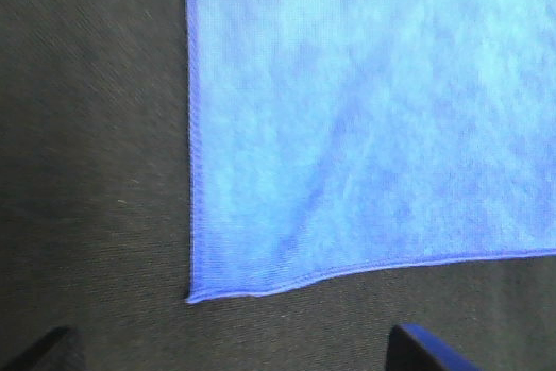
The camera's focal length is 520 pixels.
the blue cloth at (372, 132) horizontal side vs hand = right
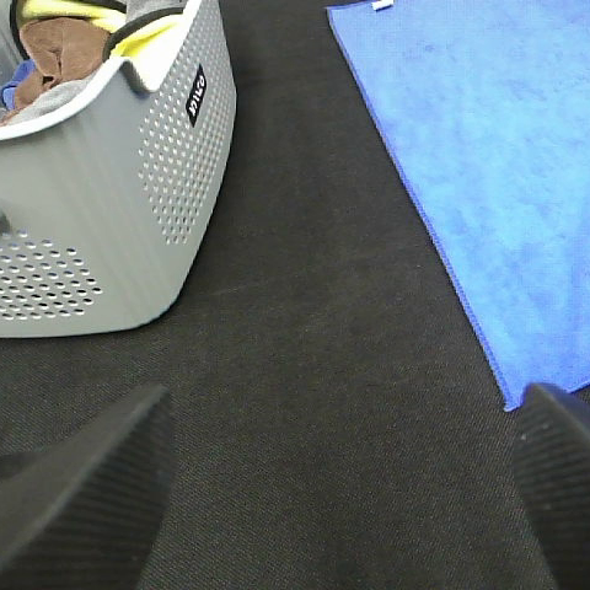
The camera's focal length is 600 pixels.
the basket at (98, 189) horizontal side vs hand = left
